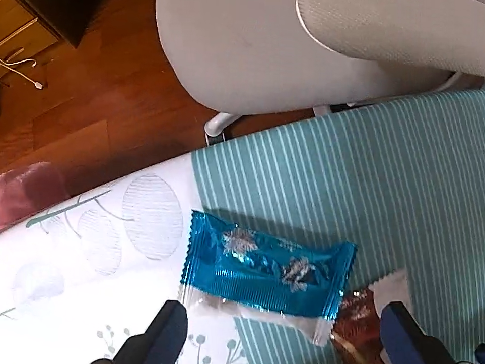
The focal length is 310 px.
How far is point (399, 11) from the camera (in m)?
0.126
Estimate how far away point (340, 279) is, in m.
0.143
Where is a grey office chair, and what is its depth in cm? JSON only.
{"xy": [282, 10], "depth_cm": 33.6}
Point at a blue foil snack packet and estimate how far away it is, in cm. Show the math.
Position in the image: (267, 270)
Opposite edges: (185, 262), (343, 295)
Apparent size = √((343 - 185)² + (295 - 262)²) = 161 px
True size ≈ 7.6 cm
Distance = focal length × true size / apparent size = 310 × 7.6 / 161 = 14.6 cm
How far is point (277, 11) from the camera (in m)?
0.336
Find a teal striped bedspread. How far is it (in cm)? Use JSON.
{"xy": [433, 187], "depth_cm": 15.5}
